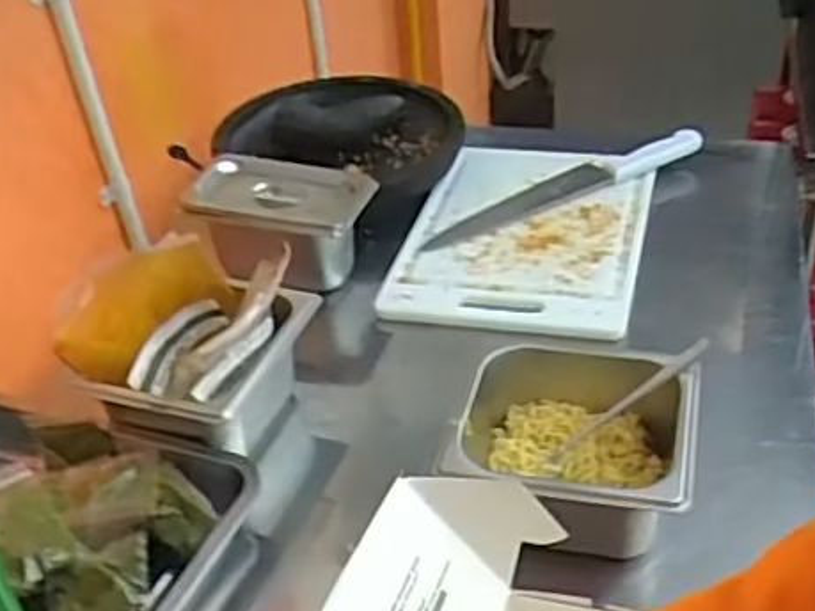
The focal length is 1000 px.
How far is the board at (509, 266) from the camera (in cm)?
107.7
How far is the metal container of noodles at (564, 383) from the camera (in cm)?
75.6
